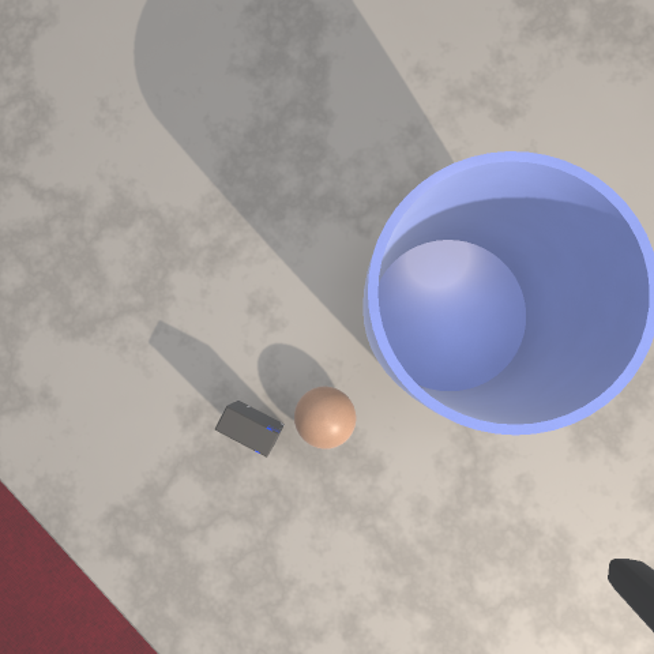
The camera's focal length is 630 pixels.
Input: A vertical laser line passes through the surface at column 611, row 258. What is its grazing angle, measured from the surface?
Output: 2 degrees.
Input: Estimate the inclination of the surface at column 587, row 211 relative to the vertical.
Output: 1 degree.
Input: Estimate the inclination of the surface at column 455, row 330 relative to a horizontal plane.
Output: 0 degrees.
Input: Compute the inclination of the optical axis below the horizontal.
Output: 87 degrees.
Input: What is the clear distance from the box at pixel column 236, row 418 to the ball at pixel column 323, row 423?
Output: 7 mm.
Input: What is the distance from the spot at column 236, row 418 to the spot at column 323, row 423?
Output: 50 mm.
